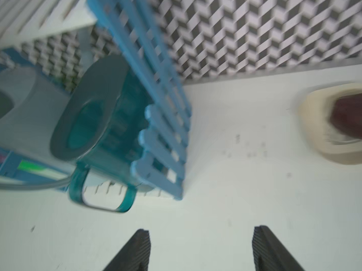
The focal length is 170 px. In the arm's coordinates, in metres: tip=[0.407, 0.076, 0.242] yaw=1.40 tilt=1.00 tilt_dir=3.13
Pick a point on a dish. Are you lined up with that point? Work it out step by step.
Dish: pixel (354, 147)
Going straight down, the gripper lands at: (217, 236)
Error right in the picture ~ 0.248 m
Error up in the picture ~ 0.129 m
Picture right, in the arm's axes = (cos(yaw), sin(yaw)) = (cos(1.40), sin(1.40)) = (0.170, 0.985)
Picture up, in the arm's axes = (-sin(yaw), cos(yaw)) = (-0.985, 0.170)
Move = error right * picture right + error up * picture up = 0.248 * (0.170, 0.985) + 0.129 * (-0.985, 0.170) = (-0.085, 0.266) m
Target = tip + move = (0.407, 0.076) + (-0.085, 0.266) = (0.322, 0.342) m
Distance to move = sqrt((-0.085)**2 + 0.266**2) = 0.279 m
Lined up (within 0.02 m)? 0.279 >= 0.02, so no
